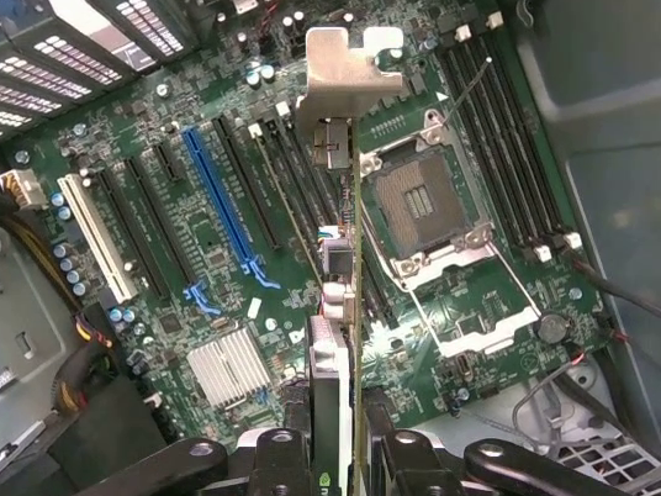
Comparing the point at (x=619, y=354) with the point at (x=84, y=235), the nearer to the camera is the point at (x=84, y=235).
Comparing the motherboard at pixel (x=196, y=263) with the point at (x=130, y=460), the nearer to the camera is the point at (x=130, y=460).
Comparing the point at (x=453, y=426) with the point at (x=285, y=106), the nearer to the camera is the point at (x=285, y=106).
In camera coordinates, the CPU socket at pixel (x=419, y=199) has a depth of 316 millimetres.
The point at (x=422, y=241) is at a depth of 319 millimetres.
The camera depth at the point at (x=449, y=27) is 302 millimetres.
